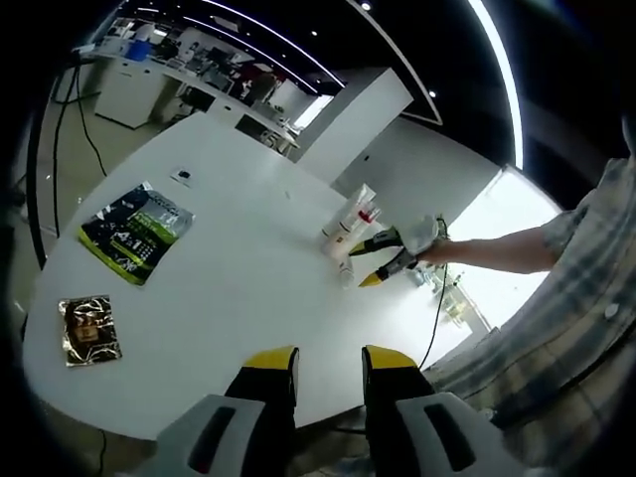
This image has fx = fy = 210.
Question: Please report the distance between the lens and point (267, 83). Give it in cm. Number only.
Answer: 292.7

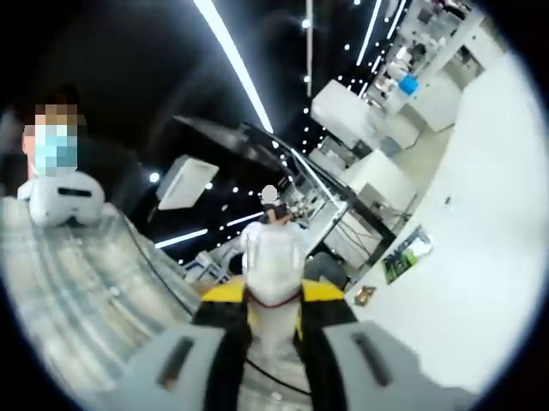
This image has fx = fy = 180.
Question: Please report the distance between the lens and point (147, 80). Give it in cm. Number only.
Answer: 111.2

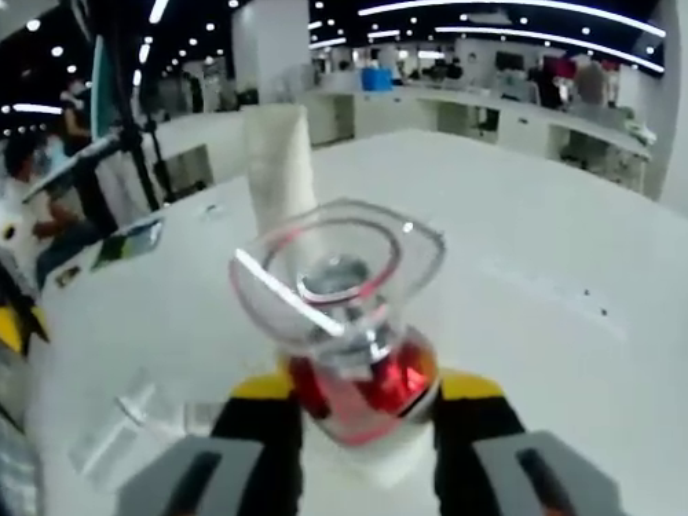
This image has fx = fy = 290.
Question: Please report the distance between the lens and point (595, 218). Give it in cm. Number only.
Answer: 35.7

